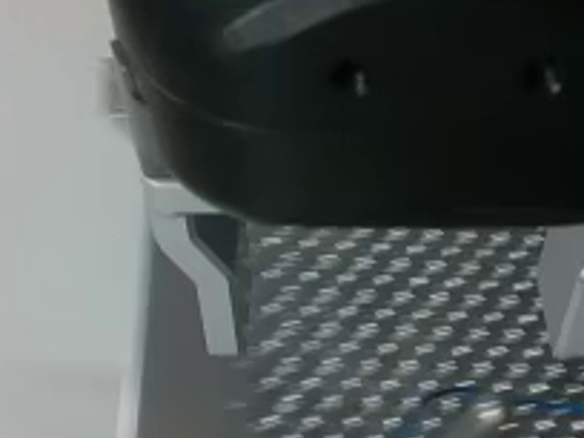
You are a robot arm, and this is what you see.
> Tell which is farther away: pixel (12,230) or pixel (27,4). Tell me briefly.
Between pixel (12,230) and pixel (27,4), the more distant from the lens is pixel (27,4).
> distance from camera to pixel (15,422)? (Unit: mm) Tell me briefly.
In this image, the depth of pixel (15,422) is roughly 393 mm.
> Pixel (90,290) and pixel (187,410): distance? (Unit: mm) Tell me briefly.
The real-world distance between pixel (90,290) and pixel (187,410) is approximately 81 mm.
> Which one is deeper in the image, pixel (187,410) or pixel (38,52)? Tell me briefly.
As for pixel (38,52) and pixel (187,410), the farther away is pixel (38,52).
